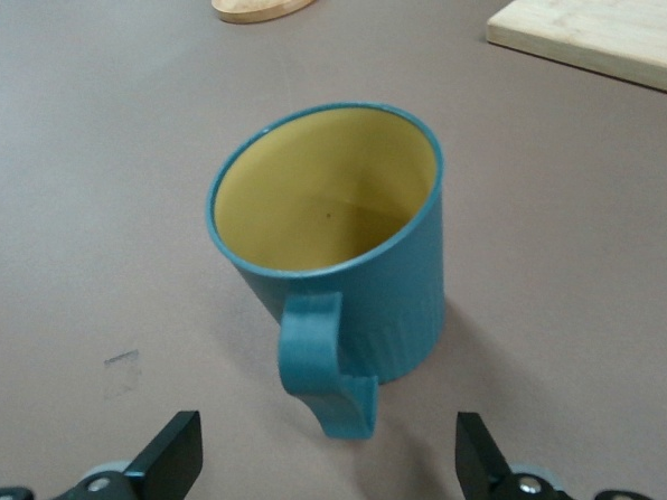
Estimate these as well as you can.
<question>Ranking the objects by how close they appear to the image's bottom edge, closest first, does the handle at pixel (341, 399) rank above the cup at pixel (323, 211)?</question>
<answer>yes</answer>
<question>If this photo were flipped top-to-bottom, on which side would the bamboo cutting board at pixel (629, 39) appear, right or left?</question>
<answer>right</answer>
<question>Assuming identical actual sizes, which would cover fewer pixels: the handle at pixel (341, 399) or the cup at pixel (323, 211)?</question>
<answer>the cup</answer>
